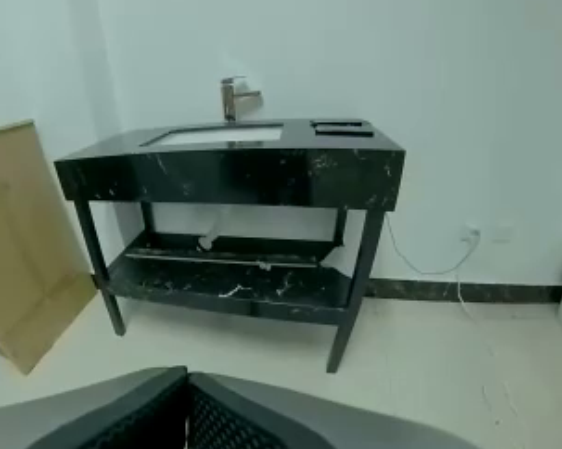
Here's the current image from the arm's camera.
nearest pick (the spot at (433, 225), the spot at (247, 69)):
The spot at (247, 69).
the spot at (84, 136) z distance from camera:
0.929 meters.
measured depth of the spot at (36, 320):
0.883 meters.
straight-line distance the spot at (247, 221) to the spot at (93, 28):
1.088 meters.
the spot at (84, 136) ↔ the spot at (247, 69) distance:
0.716 meters.
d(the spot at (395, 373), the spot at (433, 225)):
0.639 meters.
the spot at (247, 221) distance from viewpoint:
1.287 meters.
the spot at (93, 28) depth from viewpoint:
0.843 meters.
